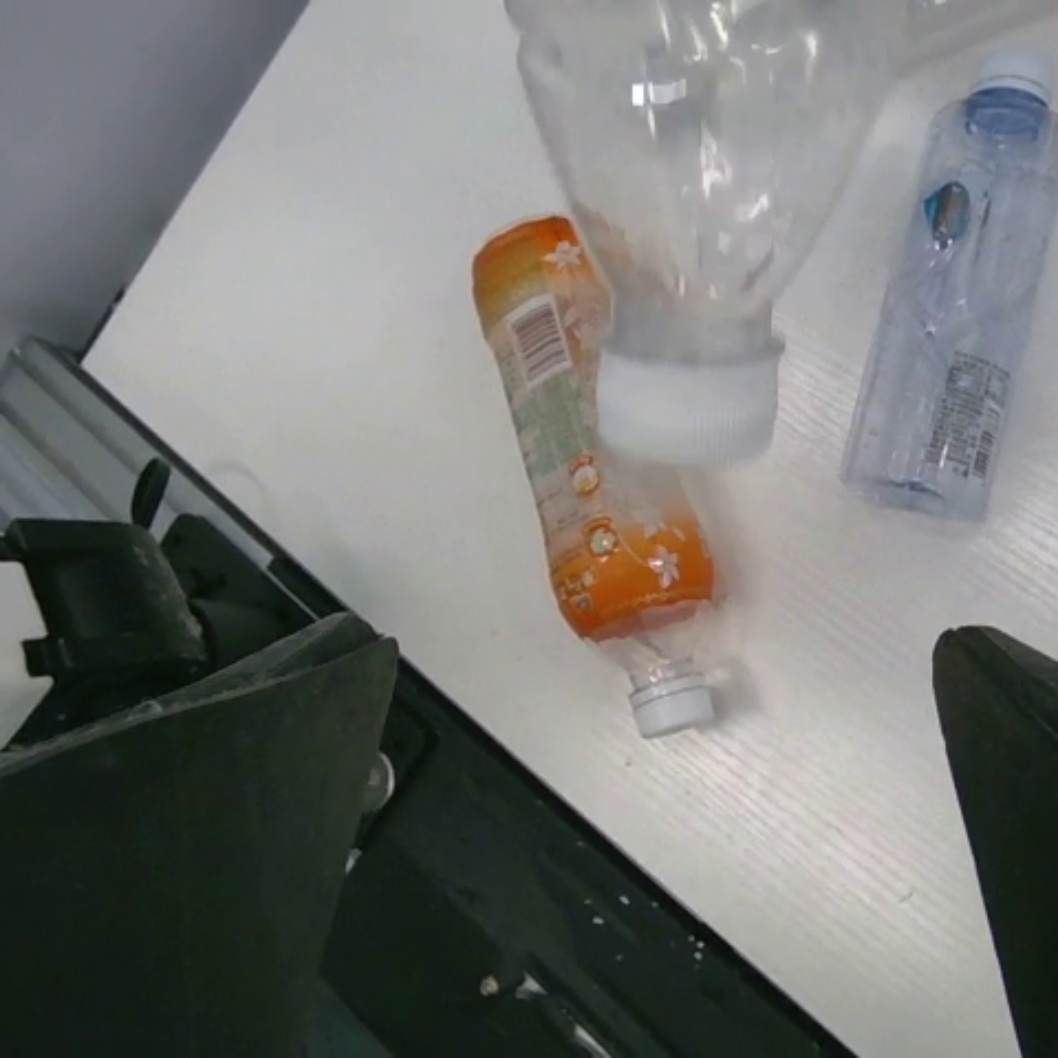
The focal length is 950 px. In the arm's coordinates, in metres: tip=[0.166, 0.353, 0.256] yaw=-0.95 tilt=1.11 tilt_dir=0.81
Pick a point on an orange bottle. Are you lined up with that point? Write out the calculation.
Orange bottle: pixel (624, 545)
Going straight down, the gripper lands at: (879, 691)
Error right in the picture ~ -0.084 m
Error up in the picture ~ 0.051 m
Picture right, in the arm's axes = (cos(yaw), sin(yaw)) = (cos(-0.95), sin(-0.95)) = (0.582, -0.813)
Picture up, in the arm's axes = (-sin(yaw), cos(yaw)) = (0.813, 0.582)
Move = error right * picture right + error up * picture up = -0.084 * (0.582, -0.813) + 0.051 * (0.813, 0.582) = (-0.007, 0.098) m
New position = tip + move = (0.166, 0.353) + (-0.007, 0.098) = (0.159, 0.451) m
Distance to move = sqrt((-0.007)**2 + 0.098**2) = 0.098 m
Lined up (within 0.02 m)? 0.098 >= 0.02, so no
